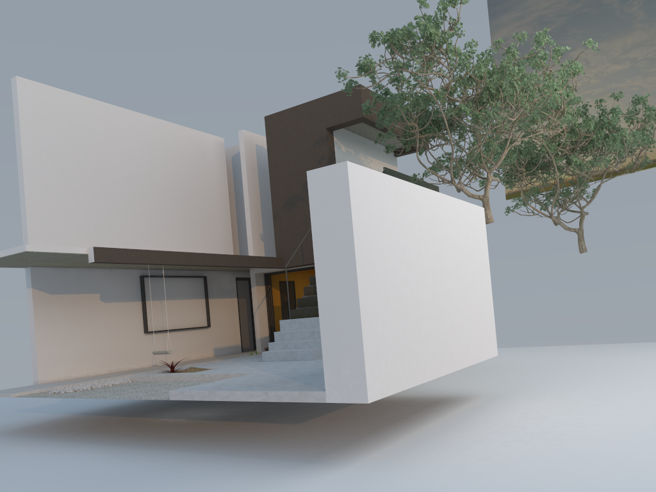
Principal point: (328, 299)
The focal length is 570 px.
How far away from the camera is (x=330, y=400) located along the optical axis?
5677 millimetres

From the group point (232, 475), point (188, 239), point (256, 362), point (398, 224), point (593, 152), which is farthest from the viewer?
point (593, 152)

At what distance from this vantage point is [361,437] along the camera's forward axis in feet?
22.5

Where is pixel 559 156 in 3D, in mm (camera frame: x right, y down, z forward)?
(6336, -3908, 15474)

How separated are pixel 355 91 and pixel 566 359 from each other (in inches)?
306

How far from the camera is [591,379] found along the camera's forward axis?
9.82m

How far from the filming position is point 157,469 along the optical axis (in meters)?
6.19

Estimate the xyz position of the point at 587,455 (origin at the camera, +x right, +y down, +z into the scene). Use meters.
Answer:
(2.43, 1.46, 5.30)

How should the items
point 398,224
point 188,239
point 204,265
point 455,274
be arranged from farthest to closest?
point 188,239 → point 204,265 → point 455,274 → point 398,224

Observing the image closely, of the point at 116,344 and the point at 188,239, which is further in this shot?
the point at 188,239

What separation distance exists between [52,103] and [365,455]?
960cm

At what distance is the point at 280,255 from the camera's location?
13747 mm

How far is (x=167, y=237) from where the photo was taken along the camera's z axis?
13.4 m

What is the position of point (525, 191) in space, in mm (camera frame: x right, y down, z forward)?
(7826, -4286, 22397)

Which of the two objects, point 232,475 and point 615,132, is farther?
point 615,132

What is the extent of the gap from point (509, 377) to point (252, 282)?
6.90 m

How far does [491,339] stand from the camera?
876 cm

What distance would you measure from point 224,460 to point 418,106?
7.13 m

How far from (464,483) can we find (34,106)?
1055 cm

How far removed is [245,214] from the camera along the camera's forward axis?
51.9ft

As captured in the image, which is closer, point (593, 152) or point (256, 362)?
point (256, 362)

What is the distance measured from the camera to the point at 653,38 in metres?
18.9

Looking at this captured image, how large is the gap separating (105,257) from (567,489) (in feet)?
26.3
